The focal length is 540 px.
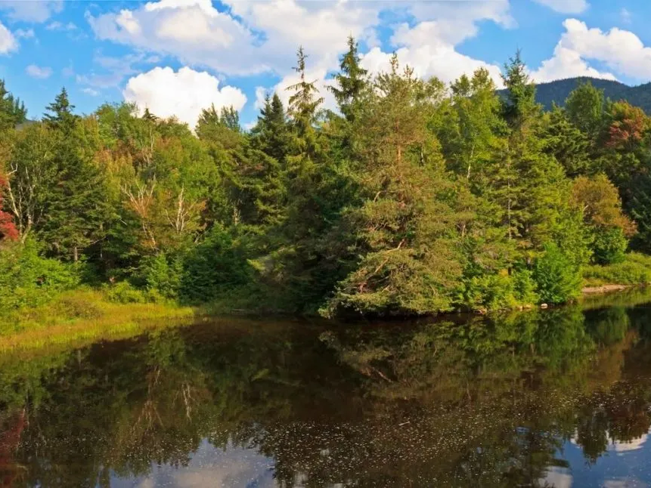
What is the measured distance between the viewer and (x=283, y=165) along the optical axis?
1672 inches

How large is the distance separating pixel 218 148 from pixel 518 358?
5811cm

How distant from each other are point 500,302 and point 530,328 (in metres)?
5.76

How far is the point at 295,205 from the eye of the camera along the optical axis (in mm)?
33118

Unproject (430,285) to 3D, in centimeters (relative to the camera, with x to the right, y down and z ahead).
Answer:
(567, 222, 2904)

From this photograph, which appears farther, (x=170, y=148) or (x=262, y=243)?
(x=170, y=148)

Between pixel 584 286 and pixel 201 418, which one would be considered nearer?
pixel 201 418

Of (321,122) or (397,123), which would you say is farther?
(321,122)

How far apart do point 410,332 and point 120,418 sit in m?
15.0

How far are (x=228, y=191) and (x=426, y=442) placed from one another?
39.8 m

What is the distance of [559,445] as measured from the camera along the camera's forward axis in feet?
41.5

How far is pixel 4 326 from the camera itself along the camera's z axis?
90.1 feet

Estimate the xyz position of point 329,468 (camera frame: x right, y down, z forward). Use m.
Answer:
(0.09, 5.05, 12.13)

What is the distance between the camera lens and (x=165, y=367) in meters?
22.6

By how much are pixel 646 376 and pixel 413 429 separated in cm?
880

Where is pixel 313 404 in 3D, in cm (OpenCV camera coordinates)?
(-37, 501, 1685)

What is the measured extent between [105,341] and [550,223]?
2803 cm

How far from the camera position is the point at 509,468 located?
11.5 metres

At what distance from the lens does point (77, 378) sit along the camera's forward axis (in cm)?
2154

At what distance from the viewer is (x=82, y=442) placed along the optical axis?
14.8 meters

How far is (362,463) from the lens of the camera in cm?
1223

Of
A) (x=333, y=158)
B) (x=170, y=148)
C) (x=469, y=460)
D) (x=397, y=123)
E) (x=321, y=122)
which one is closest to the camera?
(x=469, y=460)

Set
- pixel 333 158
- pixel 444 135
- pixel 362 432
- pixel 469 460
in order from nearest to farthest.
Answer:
pixel 469 460, pixel 362 432, pixel 333 158, pixel 444 135
